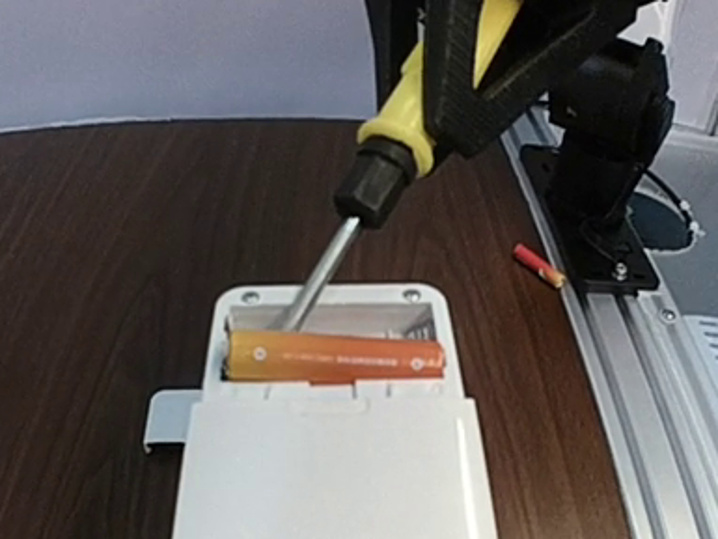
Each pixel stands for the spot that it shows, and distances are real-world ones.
The point at column 403, row 426 from the point at column 133, row 178, distance?

approximately 46.3 cm

Roughly how far is the point at column 211, row 23 from the point at column 53, row 463 in the actual scene?

approximately 46.3 cm

From this vantage point, how far off is the point at column 211, row 23?

approximately 59.4 cm

